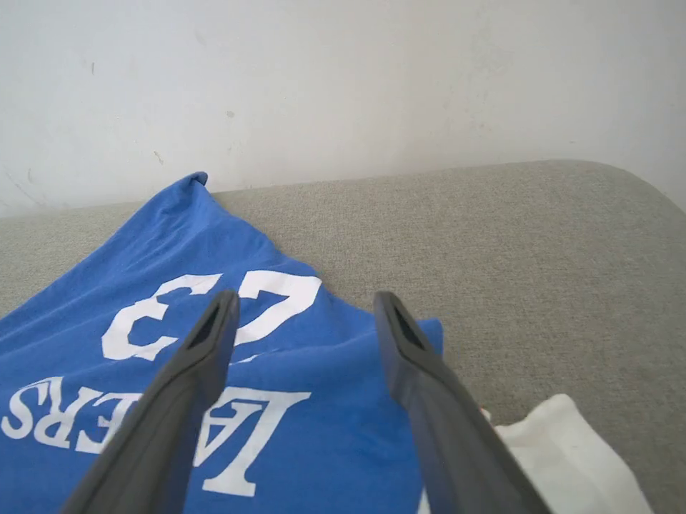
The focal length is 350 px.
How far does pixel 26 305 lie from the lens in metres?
0.25

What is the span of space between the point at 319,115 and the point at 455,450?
0.43 meters

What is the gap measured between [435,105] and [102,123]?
43.1 cm

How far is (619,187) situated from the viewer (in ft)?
1.13

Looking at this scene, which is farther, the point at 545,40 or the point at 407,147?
the point at 407,147

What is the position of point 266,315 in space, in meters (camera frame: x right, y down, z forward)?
(-0.051, 0.038, 0.228)

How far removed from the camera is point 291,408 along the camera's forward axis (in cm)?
18.6

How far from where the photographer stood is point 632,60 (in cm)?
39.9

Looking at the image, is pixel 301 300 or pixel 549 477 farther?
pixel 301 300

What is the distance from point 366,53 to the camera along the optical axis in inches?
15.44

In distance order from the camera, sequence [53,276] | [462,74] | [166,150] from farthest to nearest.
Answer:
[166,150], [462,74], [53,276]

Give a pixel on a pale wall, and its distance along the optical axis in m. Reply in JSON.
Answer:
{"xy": [309, 86], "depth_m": 0.414}

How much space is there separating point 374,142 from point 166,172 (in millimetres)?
300

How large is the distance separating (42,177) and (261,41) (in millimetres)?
409

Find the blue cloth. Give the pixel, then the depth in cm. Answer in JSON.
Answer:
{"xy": [159, 285], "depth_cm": 25.4}

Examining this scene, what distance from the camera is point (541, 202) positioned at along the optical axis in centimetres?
32.5

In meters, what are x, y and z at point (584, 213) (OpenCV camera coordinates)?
(0.198, -0.036, 0.310)

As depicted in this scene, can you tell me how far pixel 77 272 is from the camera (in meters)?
0.27

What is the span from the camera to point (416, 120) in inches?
17.56
